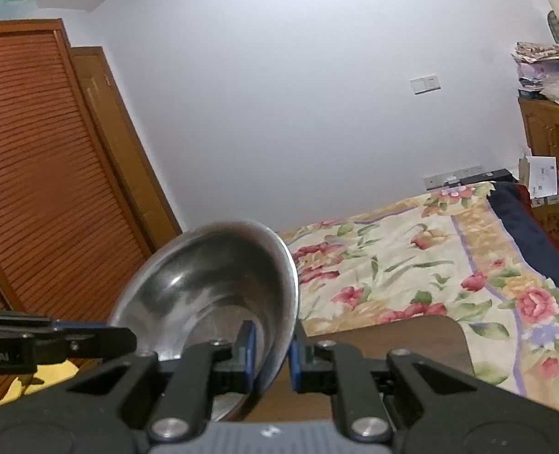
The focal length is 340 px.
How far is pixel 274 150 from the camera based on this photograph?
2.220 meters

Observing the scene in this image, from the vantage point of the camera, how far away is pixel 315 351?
0.106 meters

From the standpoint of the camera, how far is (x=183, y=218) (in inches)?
103.10

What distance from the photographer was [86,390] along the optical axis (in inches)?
2.60

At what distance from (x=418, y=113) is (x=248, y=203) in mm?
1314

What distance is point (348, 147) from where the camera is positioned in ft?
6.881

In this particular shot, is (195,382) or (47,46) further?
(47,46)

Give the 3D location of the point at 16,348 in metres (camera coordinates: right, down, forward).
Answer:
(-0.130, 0.058, 0.122)

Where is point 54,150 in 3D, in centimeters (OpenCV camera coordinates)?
(-88.9, -32.1, 111.2)

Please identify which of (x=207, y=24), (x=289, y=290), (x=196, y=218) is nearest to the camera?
(x=289, y=290)

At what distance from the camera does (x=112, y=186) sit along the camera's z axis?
1394mm

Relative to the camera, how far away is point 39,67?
1.058 metres

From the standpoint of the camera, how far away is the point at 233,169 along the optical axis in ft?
7.706

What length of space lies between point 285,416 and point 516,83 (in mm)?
2251

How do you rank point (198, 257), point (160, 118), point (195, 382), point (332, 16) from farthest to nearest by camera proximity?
point (160, 118) > point (332, 16) > point (198, 257) > point (195, 382)

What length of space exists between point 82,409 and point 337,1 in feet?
7.306

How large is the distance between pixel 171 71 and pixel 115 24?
27.78 inches

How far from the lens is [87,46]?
203.5 centimetres

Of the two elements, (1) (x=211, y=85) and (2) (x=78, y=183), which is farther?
(1) (x=211, y=85)

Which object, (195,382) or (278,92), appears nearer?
(195,382)

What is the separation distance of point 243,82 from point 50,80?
125.3 centimetres

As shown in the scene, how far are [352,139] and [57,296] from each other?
1.823 m

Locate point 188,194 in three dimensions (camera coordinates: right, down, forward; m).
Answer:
(-0.687, -0.251, 2.522)
